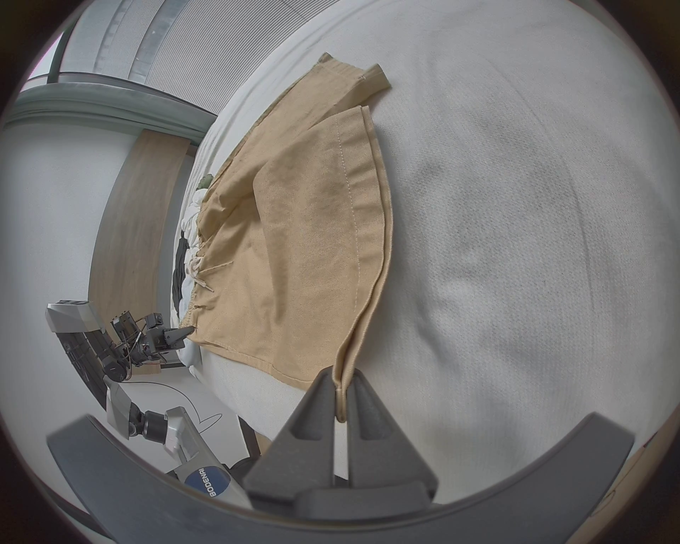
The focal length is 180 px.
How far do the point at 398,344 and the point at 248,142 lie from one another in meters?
0.38

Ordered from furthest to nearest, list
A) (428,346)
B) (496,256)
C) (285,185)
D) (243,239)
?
(243,239) > (285,185) > (428,346) > (496,256)

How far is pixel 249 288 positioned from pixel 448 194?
22.3cm

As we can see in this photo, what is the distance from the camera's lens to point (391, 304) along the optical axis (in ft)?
0.39

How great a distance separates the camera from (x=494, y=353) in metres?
0.08

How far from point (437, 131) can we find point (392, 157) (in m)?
0.04

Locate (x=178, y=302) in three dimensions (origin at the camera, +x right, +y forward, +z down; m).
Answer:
(-0.547, 0.496, 0.101)

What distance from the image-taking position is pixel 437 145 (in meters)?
0.10

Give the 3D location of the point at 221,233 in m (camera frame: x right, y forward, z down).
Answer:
(-0.185, 0.255, -0.063)

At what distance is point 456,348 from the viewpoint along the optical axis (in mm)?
90

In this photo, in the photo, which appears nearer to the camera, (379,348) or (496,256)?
(496,256)

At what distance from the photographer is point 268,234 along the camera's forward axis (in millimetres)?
155

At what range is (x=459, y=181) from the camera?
0.09 metres

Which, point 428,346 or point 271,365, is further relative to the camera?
point 271,365

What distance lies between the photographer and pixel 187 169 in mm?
939

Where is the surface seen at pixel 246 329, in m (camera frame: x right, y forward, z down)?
(-0.119, 0.215, 0.072)

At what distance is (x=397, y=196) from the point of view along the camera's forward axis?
0.387 ft

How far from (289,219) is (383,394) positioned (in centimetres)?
15.1

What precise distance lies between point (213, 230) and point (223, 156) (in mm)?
341

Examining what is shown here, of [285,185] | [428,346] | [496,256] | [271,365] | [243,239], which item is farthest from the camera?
[243,239]

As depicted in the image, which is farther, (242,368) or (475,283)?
(242,368)

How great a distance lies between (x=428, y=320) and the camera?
0.340ft

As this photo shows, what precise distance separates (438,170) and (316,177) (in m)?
0.08
